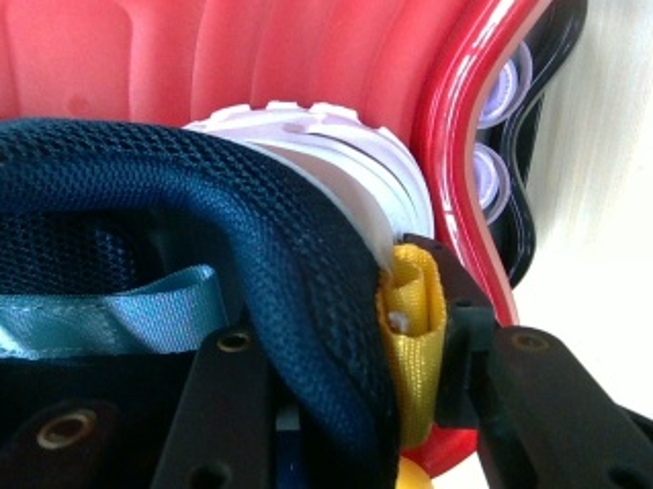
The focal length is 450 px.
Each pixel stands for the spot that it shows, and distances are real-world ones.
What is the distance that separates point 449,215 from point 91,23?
126 millimetres

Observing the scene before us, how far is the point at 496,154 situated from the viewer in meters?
0.31

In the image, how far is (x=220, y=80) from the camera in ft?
0.47

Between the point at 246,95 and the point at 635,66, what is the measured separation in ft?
1.22

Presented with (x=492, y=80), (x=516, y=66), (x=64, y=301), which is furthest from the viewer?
(x=516, y=66)

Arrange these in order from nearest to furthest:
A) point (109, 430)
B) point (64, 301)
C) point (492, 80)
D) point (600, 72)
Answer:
point (109, 430) < point (64, 301) < point (492, 80) < point (600, 72)

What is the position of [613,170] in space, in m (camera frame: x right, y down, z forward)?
(0.249, -0.064, 0.390)

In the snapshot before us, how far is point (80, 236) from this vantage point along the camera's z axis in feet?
0.28

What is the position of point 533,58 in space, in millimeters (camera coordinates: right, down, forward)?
(141, -128, 306)

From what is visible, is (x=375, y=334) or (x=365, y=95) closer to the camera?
(x=375, y=334)

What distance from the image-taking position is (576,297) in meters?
0.42

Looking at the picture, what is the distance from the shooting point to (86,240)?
0.286 ft

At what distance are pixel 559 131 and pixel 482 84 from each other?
31.2 cm

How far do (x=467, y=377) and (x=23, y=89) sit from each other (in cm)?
15.3

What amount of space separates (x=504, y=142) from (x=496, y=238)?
0.07 m

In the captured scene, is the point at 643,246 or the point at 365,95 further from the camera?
the point at 643,246

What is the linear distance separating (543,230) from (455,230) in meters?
0.32

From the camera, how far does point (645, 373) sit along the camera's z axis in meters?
0.41

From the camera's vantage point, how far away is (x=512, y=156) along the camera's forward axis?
0.32m

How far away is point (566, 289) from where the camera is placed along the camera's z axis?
0.43 metres

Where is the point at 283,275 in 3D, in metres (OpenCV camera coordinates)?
(-0.007, 0.005, 0.073)

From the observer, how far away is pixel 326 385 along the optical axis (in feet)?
0.23

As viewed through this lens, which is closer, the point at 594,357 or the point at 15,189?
the point at 15,189
